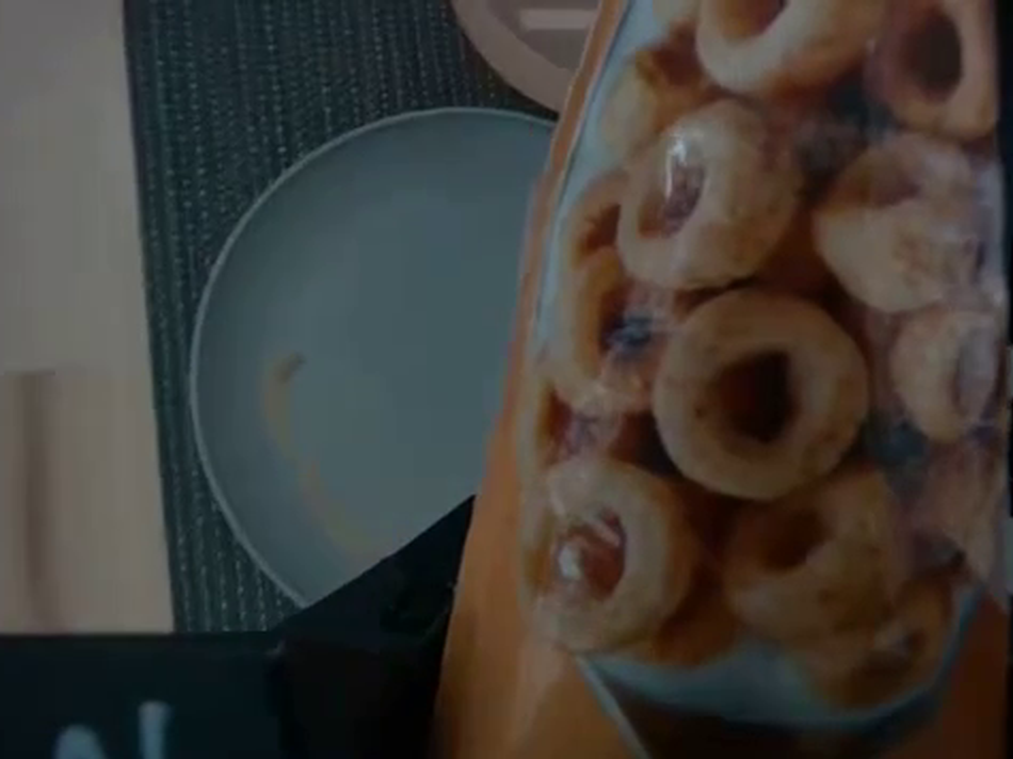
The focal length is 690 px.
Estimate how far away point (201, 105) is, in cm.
32.1
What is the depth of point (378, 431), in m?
0.325
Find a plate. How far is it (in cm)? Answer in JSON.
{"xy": [350, 348], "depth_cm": 32.6}
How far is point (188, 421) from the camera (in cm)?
30.0
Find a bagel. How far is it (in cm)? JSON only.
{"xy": [762, 380], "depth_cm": 5.4}
